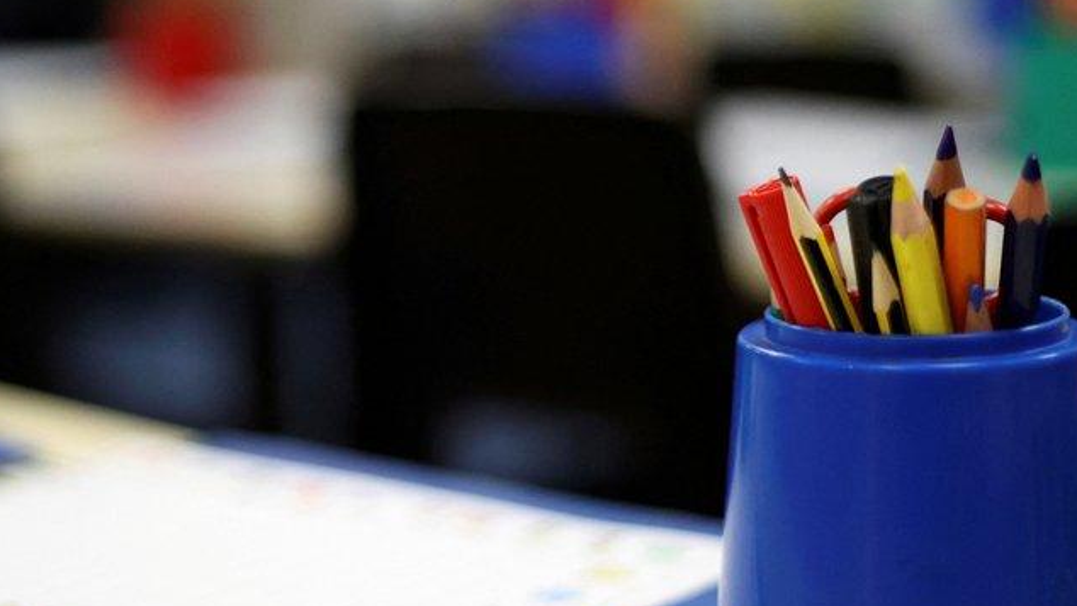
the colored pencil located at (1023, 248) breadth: 0.01 meters
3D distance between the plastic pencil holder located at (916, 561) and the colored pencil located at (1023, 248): 0.08 meters
